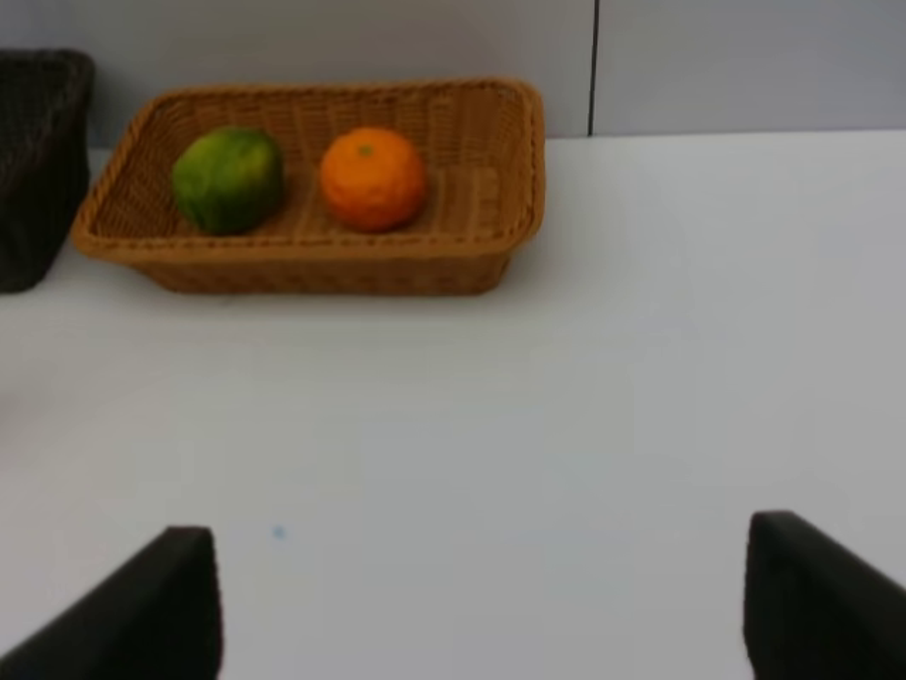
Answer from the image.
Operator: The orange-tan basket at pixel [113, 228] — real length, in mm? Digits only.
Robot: 293
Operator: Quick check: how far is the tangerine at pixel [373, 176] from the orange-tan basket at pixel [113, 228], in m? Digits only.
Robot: 0.172
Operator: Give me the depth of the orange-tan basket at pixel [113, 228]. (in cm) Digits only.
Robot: 56.1
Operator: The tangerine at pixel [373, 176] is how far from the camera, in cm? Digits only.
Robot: 56.4
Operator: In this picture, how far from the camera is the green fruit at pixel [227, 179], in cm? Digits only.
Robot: 56.7
